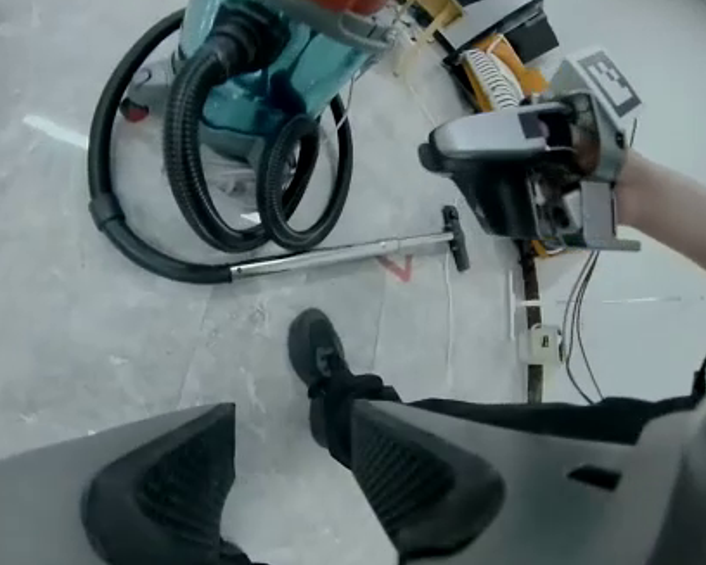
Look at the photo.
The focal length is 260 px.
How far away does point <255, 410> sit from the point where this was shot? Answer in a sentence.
Point <255, 410> appears at a camera distance of 15.9 inches.

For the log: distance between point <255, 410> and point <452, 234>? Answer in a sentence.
Between point <255, 410> and point <452, 234>, the distance is 32.7 inches.

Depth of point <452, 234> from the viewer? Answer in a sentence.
Point <452, 234> appears at a camera distance of 36.4 inches.

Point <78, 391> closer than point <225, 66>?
No.

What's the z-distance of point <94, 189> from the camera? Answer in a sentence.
The picture puts point <94, 189> at a depth of 10.1 inches.

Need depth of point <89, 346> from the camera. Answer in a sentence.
Point <89, 346> sits 9.7 inches from the camera.

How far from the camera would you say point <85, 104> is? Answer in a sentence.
The distance from the camera to point <85, 104> is 10.4 inches.

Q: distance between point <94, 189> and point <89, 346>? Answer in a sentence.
A straight line from point <94, 189> to point <89, 346> would be 9.5 inches long.

